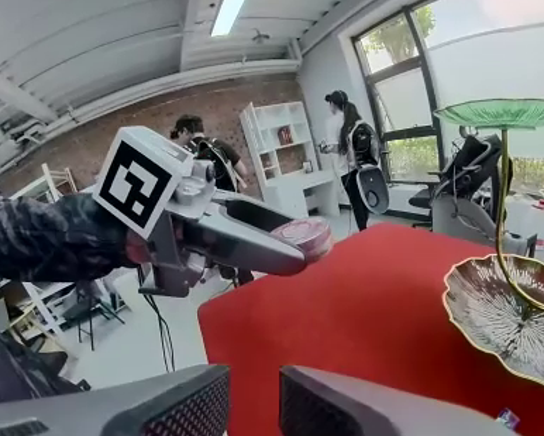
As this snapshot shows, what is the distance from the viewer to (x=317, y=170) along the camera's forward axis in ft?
12.53

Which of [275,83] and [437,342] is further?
[275,83]

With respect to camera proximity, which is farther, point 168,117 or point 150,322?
point 168,117

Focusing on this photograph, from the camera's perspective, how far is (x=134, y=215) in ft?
0.50

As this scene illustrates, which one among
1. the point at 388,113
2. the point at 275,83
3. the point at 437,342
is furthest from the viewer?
the point at 275,83

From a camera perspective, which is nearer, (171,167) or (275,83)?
(171,167)

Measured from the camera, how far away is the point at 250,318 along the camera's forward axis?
36.4cm

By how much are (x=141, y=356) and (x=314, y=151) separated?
379.3 cm

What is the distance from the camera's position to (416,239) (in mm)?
499

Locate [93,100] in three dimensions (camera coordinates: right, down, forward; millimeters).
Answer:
(-2628, -1934, 2531)

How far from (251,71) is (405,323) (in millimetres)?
3799

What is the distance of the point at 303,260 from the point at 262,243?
0.123 feet

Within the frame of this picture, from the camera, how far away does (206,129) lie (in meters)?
3.20

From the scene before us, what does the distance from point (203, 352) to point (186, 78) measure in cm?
330.3

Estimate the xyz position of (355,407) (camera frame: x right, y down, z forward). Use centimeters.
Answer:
(3.0, 6.2, 5.3)

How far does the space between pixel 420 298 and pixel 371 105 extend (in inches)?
136.81

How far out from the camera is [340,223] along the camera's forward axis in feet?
10.55

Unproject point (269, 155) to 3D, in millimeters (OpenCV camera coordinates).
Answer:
(-28, -1010, 3489)

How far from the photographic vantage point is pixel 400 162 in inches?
116.85

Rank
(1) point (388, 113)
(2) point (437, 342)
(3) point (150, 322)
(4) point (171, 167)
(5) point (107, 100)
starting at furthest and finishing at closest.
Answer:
(1) point (388, 113) → (5) point (107, 100) → (3) point (150, 322) → (2) point (437, 342) → (4) point (171, 167)

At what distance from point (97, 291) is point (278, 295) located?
2904 mm

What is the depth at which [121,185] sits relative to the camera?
0.482 ft

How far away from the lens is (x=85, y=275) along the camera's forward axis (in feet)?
0.56
